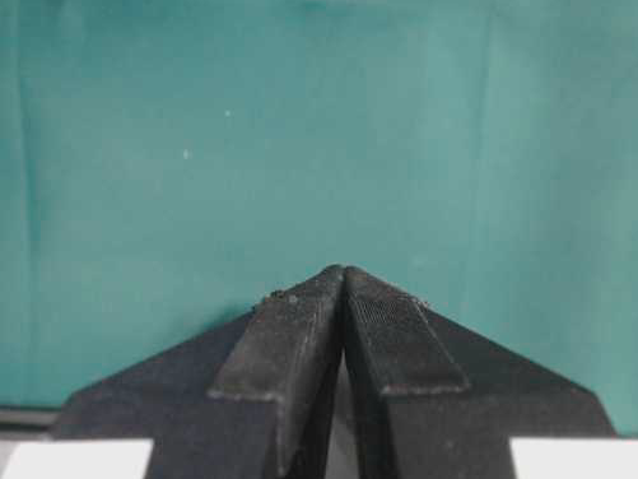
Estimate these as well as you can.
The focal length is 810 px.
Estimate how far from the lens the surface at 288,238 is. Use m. Around 0.455 metres.
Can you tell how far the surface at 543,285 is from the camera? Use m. Around 0.464 metres.
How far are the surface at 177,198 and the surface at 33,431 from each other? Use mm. Around 162 millimetres.
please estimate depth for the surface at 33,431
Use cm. Around 47.1 centimetres.
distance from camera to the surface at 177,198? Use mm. Around 449 millimetres.
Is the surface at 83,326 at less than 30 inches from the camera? Yes.
